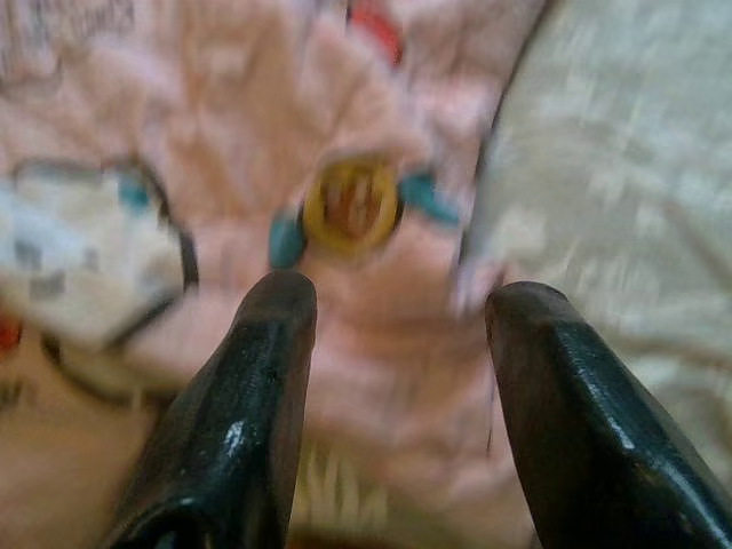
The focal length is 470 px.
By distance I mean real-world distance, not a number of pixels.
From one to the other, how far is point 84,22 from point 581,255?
1.486 feet

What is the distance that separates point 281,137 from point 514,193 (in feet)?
0.624

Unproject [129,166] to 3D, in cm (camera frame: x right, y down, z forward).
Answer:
(-17.3, -7.7, 34.0)

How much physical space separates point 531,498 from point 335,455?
9.17 inches

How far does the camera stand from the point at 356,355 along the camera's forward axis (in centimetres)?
28.4

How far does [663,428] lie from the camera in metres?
0.059

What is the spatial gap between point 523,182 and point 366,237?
0.566 ft

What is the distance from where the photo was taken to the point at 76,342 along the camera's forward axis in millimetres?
262

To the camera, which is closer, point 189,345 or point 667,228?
point 189,345

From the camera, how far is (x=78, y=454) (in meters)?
0.281

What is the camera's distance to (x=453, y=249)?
0.869ft

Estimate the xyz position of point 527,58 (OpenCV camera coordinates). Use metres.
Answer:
(0.155, -0.202, 0.439)

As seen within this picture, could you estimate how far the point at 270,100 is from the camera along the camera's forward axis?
32.0cm

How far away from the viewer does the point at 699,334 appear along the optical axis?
0.319 metres

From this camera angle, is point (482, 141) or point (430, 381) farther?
point (482, 141)

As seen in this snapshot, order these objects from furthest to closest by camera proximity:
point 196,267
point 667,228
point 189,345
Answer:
point 667,228 > point 196,267 > point 189,345

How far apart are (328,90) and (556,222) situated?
0.659ft

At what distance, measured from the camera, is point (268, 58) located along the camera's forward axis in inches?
12.67

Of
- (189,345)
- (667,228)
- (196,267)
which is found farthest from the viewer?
(667,228)

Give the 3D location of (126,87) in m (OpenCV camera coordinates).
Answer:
(-0.186, -0.143, 0.359)

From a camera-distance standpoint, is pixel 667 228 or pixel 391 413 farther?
pixel 667 228

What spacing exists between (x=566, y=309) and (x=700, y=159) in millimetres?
405

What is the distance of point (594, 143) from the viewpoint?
398 mm
